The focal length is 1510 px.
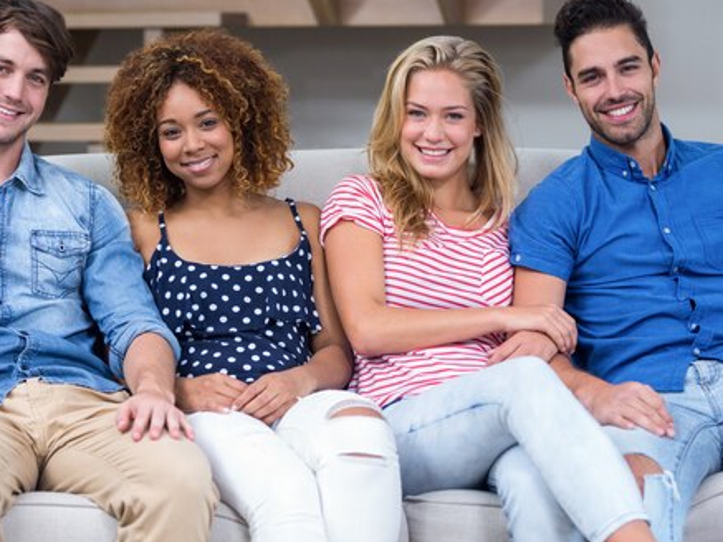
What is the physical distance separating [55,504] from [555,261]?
2.96 ft

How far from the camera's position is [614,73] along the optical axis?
254cm

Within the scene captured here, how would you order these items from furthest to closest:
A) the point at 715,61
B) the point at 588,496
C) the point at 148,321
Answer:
the point at 715,61
the point at 148,321
the point at 588,496

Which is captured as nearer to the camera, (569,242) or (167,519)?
(167,519)

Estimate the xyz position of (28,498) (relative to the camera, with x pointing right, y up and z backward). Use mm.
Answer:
(-475, -325, -2147)

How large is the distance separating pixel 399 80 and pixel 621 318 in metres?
0.55

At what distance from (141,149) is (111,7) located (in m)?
2.24

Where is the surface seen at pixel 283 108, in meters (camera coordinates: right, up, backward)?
(-0.14, 0.29, -2.69)

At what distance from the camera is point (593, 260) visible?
253 centimetres

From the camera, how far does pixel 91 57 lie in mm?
5016

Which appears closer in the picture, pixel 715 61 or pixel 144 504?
pixel 144 504

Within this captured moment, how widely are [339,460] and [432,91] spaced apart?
72cm

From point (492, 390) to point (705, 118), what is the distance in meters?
2.65

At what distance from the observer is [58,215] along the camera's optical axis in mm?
2447

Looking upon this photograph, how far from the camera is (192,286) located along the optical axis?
2.48 meters

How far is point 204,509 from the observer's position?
2.07 meters

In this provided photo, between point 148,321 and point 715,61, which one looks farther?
point 715,61

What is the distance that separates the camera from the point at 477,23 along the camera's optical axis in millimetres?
4355

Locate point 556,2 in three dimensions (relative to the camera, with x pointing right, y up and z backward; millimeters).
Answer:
(568, 782, -4380)

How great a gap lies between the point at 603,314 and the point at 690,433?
0.32m

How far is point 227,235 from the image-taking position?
256cm

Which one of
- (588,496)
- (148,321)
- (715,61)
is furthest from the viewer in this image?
(715,61)

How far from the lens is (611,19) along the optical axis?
101 inches
